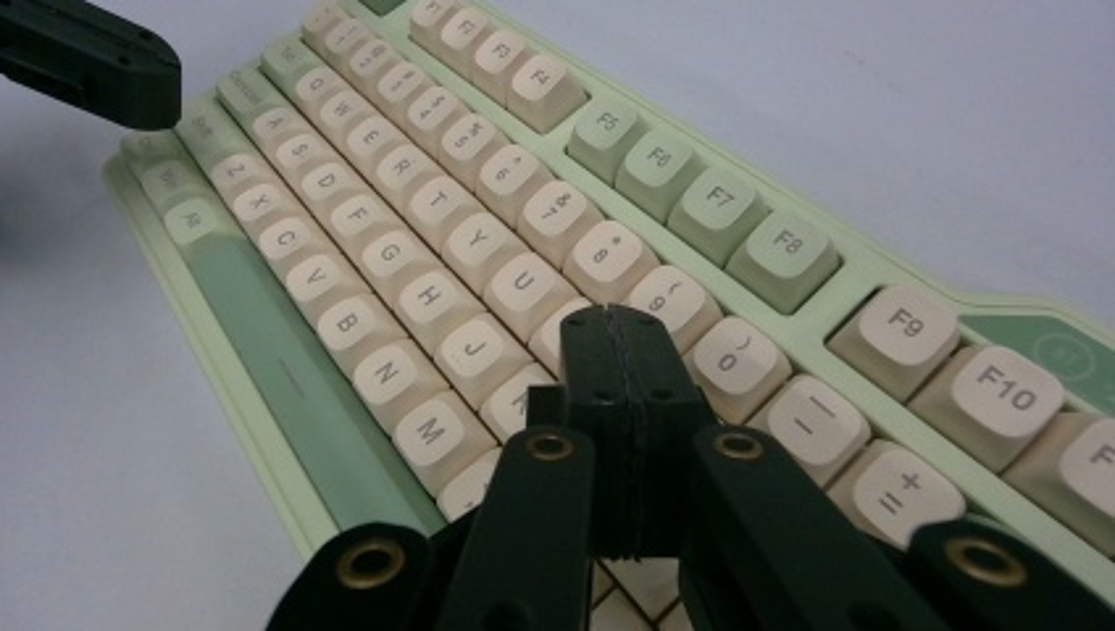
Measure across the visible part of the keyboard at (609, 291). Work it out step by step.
Actual size ~ 23.9 cm
Edge pixels: (150, 263), (1090, 321)
Size in pixels = sqrt((1090 - 150)**2 + (321 - 263)**2) = 942 px
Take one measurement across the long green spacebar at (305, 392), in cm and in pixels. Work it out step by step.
Actual size ~ 1.8 cm
Edge pixels: (273, 415), (338, 370)
Size in pixels = sqrt((338 - 273)**2 + (415 - 370)**2) = 79 px
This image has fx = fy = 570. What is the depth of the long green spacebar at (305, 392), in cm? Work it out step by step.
Distance from the camera = focal length * actual size / size in pixels = 570 * 1.8 / 79 = 13.0 cm
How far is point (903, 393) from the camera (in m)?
0.112
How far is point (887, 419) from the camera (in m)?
0.110
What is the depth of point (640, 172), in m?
0.142
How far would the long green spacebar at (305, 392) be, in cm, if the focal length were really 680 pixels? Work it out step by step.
Distance from the camera = focal length * actual size / size in pixels = 680 * 1.8 / 79 = 15.5 cm
